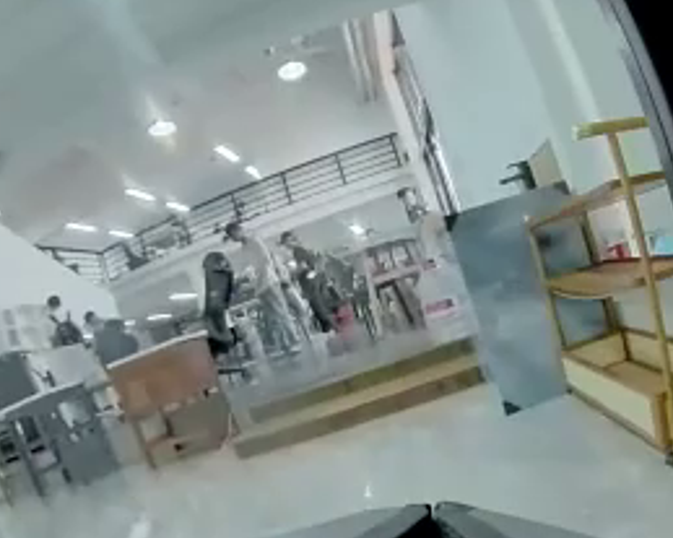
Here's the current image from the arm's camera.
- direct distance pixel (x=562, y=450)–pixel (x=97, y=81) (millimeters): 3892
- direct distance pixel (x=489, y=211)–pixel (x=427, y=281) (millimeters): 1084
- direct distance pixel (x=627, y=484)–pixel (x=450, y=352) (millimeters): 1579
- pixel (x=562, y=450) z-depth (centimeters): 95
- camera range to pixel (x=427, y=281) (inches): 96
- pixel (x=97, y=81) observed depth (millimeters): 2948
